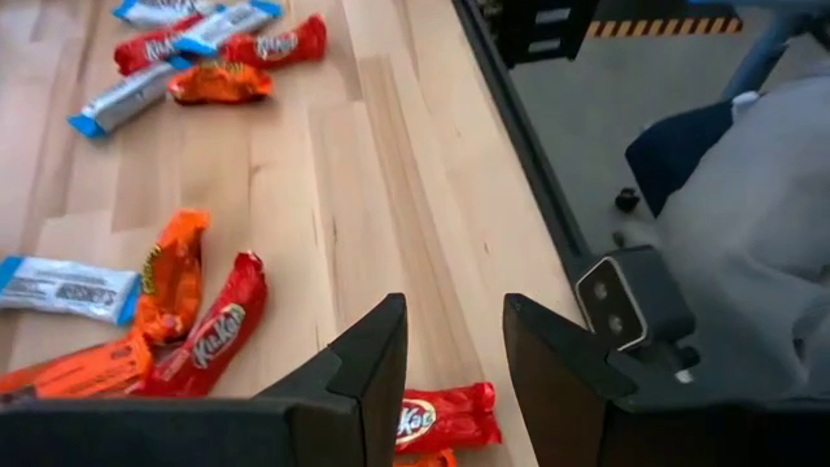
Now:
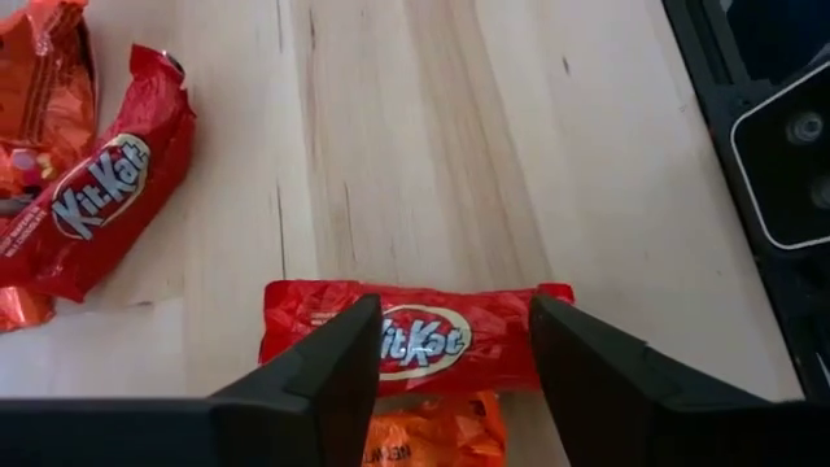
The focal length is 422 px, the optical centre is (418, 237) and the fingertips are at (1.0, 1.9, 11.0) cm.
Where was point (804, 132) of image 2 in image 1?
[601, 293]
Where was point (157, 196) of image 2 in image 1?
[242, 338]
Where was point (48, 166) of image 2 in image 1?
[179, 323]
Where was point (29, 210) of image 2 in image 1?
[179, 352]
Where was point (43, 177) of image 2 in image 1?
[177, 330]
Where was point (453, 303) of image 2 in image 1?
[425, 397]
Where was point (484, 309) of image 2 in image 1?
[443, 399]
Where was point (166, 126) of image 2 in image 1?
[253, 297]
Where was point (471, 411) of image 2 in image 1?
[438, 464]
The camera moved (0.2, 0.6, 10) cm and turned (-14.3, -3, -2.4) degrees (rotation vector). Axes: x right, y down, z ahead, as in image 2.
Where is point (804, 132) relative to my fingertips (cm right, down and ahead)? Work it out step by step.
Same point in image 1: (601, 293)
Lens distortion: small
With the camera's turn undone = (601, 293) rotated by (14.3, 3, 2.4) degrees = (627, 195)
Shift in x = 627 - 804 = -177 px
Pixels from centre = 627 - 418 = 209 px
Depth = (focal length * move right - pixels from centre * move ahead) / shift = (422 * 0.2 - 209 * 10) / (-177) = (84.4 - 2090) / (-177) = -2005.6 / (-177) = 11.3 cm
Right of the camera: about 10.5 cm
Down from the camera: about -2.9 cm
From the fingertips = (right, down, depth) - fingertips = (10.5, -2.9, 11.3) - (1.0, 1.9, 11.0) = (9.5, -4.8, 0.3) cm
Would the fingertips close on that exact spot? no
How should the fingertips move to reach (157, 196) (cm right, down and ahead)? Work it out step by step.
Same point in image 1: (242, 338)
Lens distortion: small
With the camera's turn undone = (242, 338) rotated by (14.3, 3, 2.4) degrees = (270, 223)
Shift in x = 270 - 157 = 113 px
Pixels from centre = 270 - 418 = -148 px
Depth = (focal length * move right - pixels from centre * move ahead) / shift = (422 * 0.2 - (-148) * 10) / 113 = (84.4 - (-1480)) / 113 = 1564.4 / 113 = 13.8 cm
Right of the camera = (x - centre x) * depth / focal length = (157 - 418) * 13.8 / 422 = -8.5 cm
Down from the camera = (y - centre y) * depth / focal length = (196 - 237) * 13.8 / 422 = -1.3 cm
From the fingertips = (right, down, depth) - fingertips = (-8.5, -1.3, 13.8) - (1.0, 1.9, 11.0) = (-9.5, -3.2, 2.8) cm
Would the fingertips close on that exact spot? no
